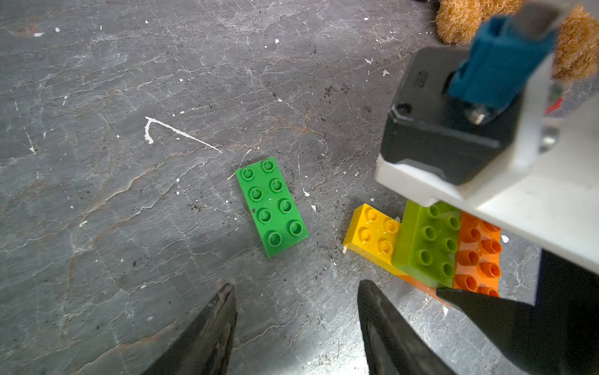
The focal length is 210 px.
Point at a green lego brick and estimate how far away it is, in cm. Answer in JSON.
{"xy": [273, 208], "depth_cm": 15.1}
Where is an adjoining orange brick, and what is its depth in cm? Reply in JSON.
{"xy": [477, 257], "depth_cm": 14.8}
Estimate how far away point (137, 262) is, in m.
0.141
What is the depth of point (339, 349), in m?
0.144
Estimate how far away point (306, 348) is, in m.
0.141
